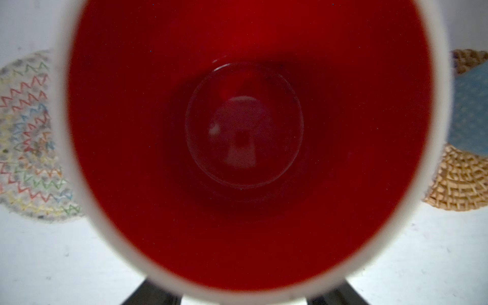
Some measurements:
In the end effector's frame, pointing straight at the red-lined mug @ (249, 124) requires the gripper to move up.
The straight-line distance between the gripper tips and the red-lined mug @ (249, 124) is 6.9 cm.
